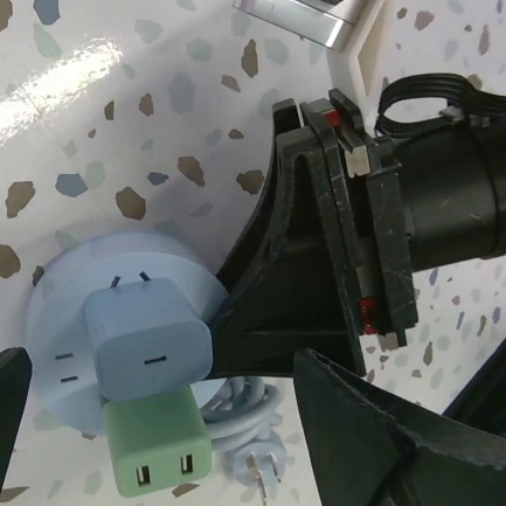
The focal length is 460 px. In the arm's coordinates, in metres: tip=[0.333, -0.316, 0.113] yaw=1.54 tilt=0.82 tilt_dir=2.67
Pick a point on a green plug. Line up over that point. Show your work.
Green plug: pixel (158, 436)
Spot straight below the gripper: (139, 344)
Gap right in the picture ~ 0.010 m
Gap up in the picture ~ -0.041 m
Picture right, in the arm's axes = (cos(yaw), sin(yaw)) = (cos(1.54), sin(1.54)) = (0.031, 1.000)
Picture up, in the arm's axes = (-sin(yaw), cos(yaw)) = (-1.000, 0.031)
Move = gap right * picture right + gap up * picture up = 0.010 * (0.031, 1.000) + (-0.041) * (-1.000, 0.031) = (0.041, 0.009) m
Goal = tip + move = (0.333, -0.316) + (0.041, 0.009) = (0.374, -0.307) m
Distance to move = sqrt(0.041**2 + 0.009**2) = 0.042 m
Lined up before moving (within 0.02 m)? 0.042 >= 0.02, so no
